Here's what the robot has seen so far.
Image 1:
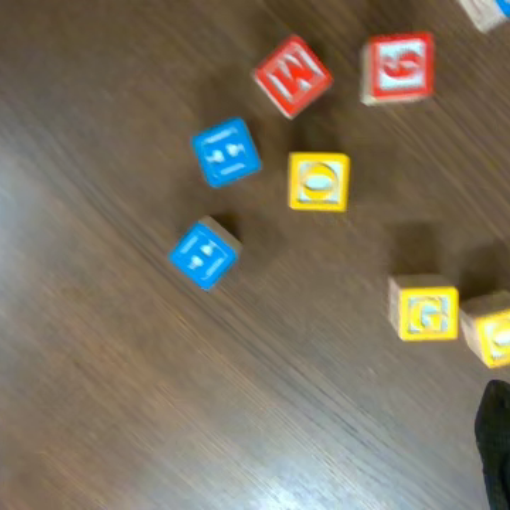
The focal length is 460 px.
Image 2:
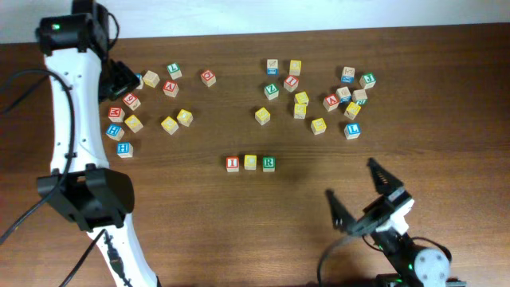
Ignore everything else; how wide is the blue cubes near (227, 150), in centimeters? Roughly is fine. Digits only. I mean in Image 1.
3

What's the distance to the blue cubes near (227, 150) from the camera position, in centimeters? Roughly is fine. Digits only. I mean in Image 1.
25

